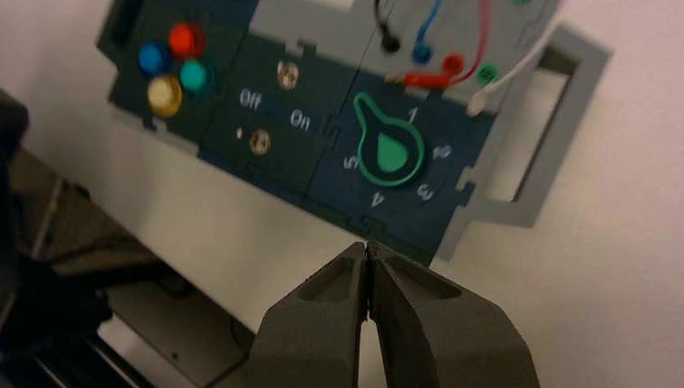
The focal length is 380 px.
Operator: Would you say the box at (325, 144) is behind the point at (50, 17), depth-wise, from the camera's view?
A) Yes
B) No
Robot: B) No
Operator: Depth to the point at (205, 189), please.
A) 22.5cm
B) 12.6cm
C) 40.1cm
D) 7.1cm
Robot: C) 40.1cm
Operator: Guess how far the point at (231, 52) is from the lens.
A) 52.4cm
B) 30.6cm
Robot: B) 30.6cm
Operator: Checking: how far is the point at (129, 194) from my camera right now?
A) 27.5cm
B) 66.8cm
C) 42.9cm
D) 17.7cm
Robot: C) 42.9cm
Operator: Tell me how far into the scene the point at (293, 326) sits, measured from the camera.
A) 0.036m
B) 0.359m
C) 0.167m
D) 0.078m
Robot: D) 0.078m
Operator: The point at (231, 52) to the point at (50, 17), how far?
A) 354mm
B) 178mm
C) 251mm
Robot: A) 354mm
